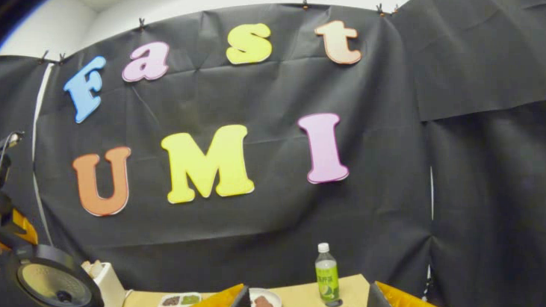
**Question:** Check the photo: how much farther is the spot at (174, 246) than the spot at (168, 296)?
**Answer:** It's 6.8 inches deeper.

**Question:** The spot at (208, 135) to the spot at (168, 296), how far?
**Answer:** Approximately 27.9 inches.

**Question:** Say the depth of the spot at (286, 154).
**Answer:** That's 36.3 inches.

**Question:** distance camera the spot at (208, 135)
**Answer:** I'd estimate 36.8 inches.

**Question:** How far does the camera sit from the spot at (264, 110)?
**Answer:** It's about 37.7 inches away.

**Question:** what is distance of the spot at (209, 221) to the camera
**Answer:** Around 34.4 inches.

